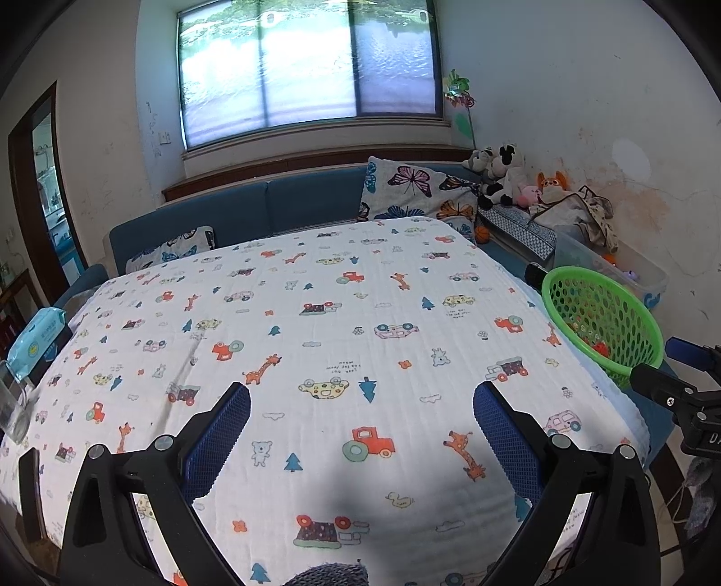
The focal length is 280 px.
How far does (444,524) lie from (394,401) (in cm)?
12.9

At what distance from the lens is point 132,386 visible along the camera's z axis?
27.3 centimetres

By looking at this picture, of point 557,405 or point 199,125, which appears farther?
point 199,125

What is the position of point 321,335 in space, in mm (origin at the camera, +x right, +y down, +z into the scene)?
(-47, 36, 342)

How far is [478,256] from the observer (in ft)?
1.600

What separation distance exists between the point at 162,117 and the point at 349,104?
137.0 cm

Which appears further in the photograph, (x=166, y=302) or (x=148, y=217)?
(x=148, y=217)

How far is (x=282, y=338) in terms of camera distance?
34.2 cm

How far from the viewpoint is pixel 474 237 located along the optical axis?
4.004 feet

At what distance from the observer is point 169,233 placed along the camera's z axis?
1.204 m

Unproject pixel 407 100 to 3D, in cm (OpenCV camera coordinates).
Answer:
(37.0, -161.4, 170.6)

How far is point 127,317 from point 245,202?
99.5 centimetres

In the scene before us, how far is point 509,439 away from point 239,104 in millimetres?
2319

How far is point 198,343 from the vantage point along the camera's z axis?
1.119 feet

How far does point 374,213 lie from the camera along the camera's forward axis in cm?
124.9

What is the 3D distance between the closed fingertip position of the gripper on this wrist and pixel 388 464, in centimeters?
12.2

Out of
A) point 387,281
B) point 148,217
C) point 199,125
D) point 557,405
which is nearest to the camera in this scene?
point 557,405

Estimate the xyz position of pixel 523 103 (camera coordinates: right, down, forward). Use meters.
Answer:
(0.855, -1.061, 0.964)

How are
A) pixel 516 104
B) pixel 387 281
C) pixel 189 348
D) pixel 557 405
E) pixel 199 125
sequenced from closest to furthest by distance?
pixel 557 405 → pixel 189 348 → pixel 387 281 → pixel 516 104 → pixel 199 125

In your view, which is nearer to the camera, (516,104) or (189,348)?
(189,348)

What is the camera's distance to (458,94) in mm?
1155

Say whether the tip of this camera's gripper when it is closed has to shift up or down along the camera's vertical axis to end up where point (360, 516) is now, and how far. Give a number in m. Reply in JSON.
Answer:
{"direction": "down", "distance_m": 0.124}

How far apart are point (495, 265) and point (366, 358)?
1.034 ft

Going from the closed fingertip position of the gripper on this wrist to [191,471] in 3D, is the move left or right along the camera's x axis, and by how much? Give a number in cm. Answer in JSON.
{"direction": "left", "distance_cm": 4.7}

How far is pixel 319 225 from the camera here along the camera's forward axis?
134.1 cm

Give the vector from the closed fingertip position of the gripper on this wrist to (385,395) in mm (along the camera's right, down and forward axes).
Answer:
(26, 52, 133)

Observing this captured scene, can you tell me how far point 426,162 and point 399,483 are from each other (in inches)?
66.09
